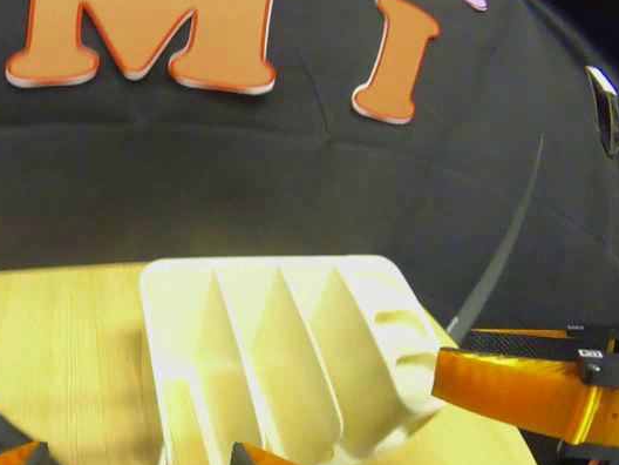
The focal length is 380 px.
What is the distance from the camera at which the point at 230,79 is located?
1.671 ft

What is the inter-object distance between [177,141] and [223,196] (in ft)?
0.468

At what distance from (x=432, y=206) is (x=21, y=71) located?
34.80 inches

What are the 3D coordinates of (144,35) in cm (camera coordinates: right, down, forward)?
(-17.3, -31.2, 41.4)

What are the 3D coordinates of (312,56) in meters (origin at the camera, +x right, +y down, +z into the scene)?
(0.040, -0.311, 0.547)

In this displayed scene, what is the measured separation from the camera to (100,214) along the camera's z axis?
0.556 meters

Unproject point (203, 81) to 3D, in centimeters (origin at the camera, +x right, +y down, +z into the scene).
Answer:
(-12.4, -25.0, 49.4)

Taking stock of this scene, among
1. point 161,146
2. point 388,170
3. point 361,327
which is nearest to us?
point 361,327

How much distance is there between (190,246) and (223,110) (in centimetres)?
30.4

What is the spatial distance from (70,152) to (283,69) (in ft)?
1.159

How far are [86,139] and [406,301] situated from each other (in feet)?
1.660

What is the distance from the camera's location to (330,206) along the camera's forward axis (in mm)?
763

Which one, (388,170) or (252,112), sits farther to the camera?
(388,170)

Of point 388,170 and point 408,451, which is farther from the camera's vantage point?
point 388,170

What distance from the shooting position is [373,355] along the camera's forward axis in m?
0.404

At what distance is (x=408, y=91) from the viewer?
2.241 feet

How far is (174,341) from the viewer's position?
443 mm

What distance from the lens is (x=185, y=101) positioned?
20.09 inches

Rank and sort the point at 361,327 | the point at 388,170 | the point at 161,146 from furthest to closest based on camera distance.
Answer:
the point at 388,170 > the point at 161,146 > the point at 361,327

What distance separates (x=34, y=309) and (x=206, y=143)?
0.426m

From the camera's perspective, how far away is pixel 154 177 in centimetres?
56.2

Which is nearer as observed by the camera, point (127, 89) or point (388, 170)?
point (127, 89)

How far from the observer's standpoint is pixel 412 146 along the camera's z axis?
76.7 centimetres
